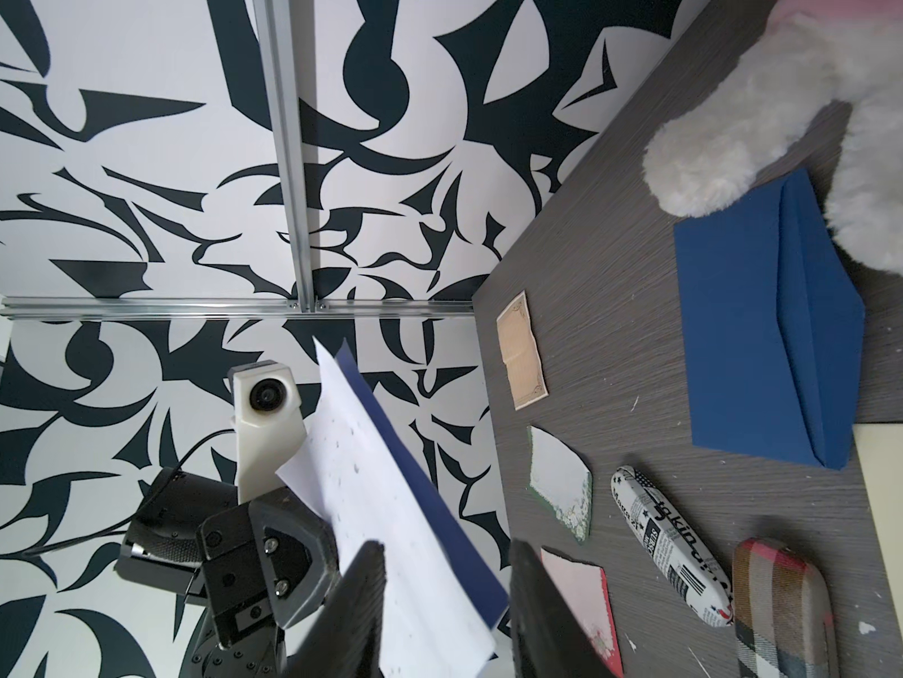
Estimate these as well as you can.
Distance from the fingertips to the teddy bear: 12.6 in.
The separation between the fingertips and the envelope measures 14.3 in.
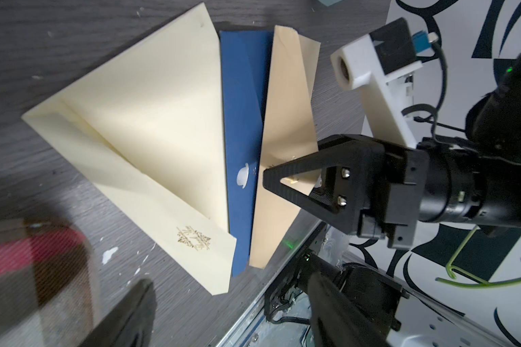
Distance from the fingertips to the tan envelope at <133, 123>: 3.6 in.
